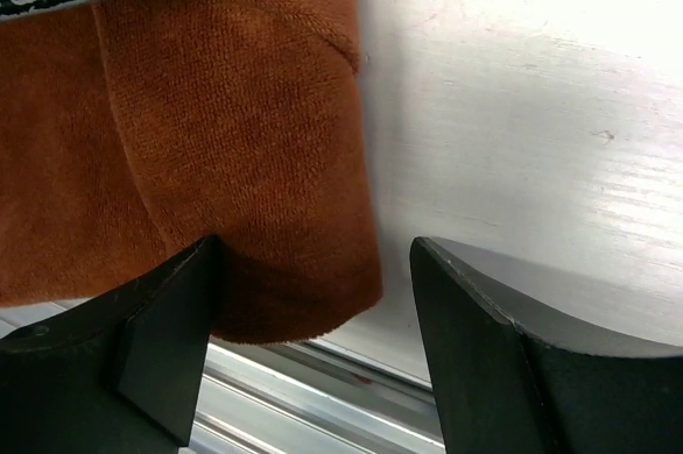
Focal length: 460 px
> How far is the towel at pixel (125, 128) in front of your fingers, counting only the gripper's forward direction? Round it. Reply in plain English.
The forward distance from the fingertips along the gripper's pointing direction to the towel at pixel (125, 128) is 2 centimeters.
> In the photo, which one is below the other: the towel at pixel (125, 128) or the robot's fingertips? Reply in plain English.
The robot's fingertips appear below the towel at pixel (125, 128) in the photo.
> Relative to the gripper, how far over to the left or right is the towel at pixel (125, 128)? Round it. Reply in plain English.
For the fingers to line up with the towel at pixel (125, 128), the hand should shift 6 centimeters to the left.
